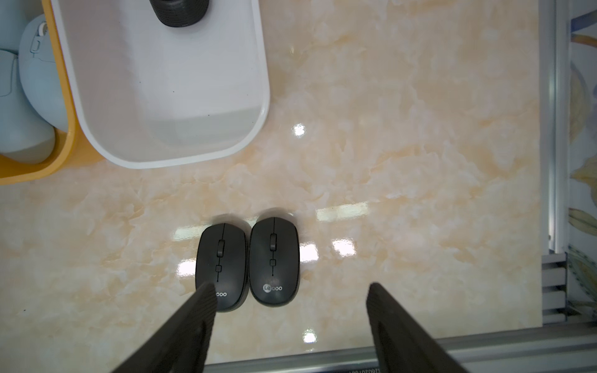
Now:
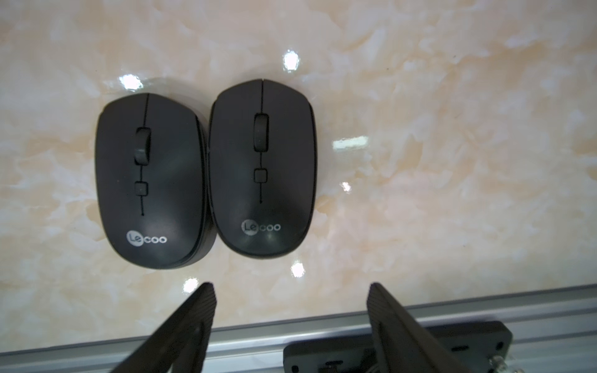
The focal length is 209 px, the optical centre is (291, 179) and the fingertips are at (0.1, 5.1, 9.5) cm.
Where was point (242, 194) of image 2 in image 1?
[264, 271]
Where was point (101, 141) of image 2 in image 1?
[201, 245]
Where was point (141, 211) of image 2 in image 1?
[217, 279]
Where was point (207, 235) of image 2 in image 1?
[245, 292]
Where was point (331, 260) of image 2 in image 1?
[314, 310]
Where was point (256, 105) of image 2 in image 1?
[271, 229]
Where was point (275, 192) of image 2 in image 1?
[279, 270]
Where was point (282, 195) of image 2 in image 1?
[282, 272]
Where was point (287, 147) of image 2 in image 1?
[285, 249]
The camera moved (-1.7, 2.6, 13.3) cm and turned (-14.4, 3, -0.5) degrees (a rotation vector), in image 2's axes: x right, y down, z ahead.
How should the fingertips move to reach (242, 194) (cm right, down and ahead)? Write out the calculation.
Match in image 1: (264, 271)
Lens distortion: small, but non-square pixels can throw off triangulation
Depth ≈ 10.7 cm
Right of the camera = (x − centre x) × depth ÷ focal length = (242 − 291) × 10.7 ÷ 209 = -2.5 cm
Down from the camera = (y − centre y) × depth ÷ focal length = (194 − 179) × 10.7 ÷ 209 = 0.8 cm
Offset = (right, down, depth) − fingertips = (-2.5, 0.8, 10.7) − (0.1, 5.1, 9.5) = (-2.6, -4.3, 1.2) cm
Between the fingers? no
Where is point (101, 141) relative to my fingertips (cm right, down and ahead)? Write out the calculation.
Match in image 1: (201, 245)
Lens distortion: small
Without the rotation = (201, 245) rotated by (14.4, -3, 0.5) degrees = (192, 190)
Disparity in x = 192 − 101 = 91 px
Pixels from centre = 192 − 291 = -99 px
Depth = (focal length × move right − pixels from centre × move ahead) ÷ disparity = (209 × (-1.7) − (-99) × 13.3) ÷ 91 = (-355.3 − (-1316.7)) ÷ 91 = 961.4 ÷ 91 = 10.6 cm
Right of the camera = (x − centre x) × depth ÷ focal length = (101 − 291) × 10.6 ÷ 209 = -9.6 cm
Down from the camera = (y − centre y) × depth ÷ focal length = (141 − 179) × 10.6 ÷ 209 = -1.9 cm
Offset = (right, down, depth) − fingertips = (-9.6, -1.9, 10.6) − (0.1, 5.1, 9.5) = (-9.7, -7.0, 1.1) cm
Between the fingers? no
